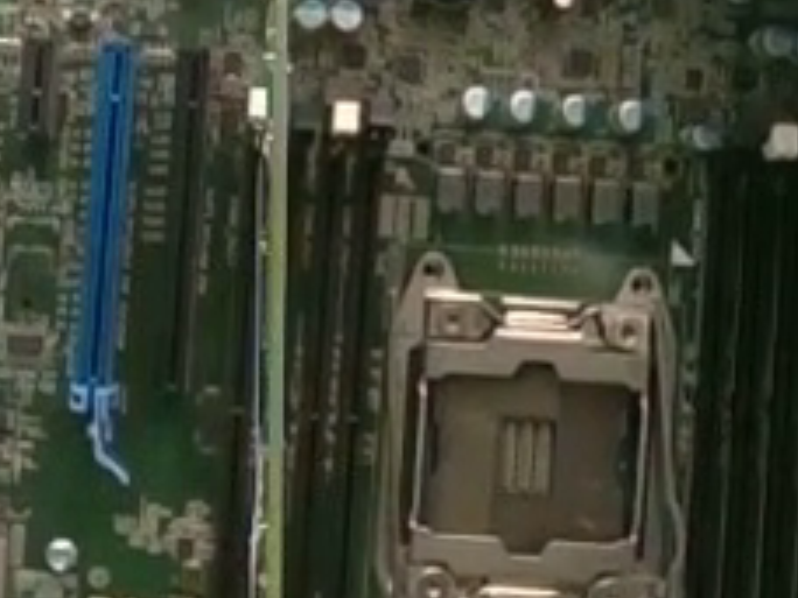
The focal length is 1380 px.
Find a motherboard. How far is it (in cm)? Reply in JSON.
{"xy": [208, 278], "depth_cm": 36.7}
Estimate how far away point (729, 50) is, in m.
0.370
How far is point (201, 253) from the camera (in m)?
0.367
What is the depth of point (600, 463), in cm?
36.3
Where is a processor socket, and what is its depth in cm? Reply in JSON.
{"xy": [526, 505], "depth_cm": 36.2}
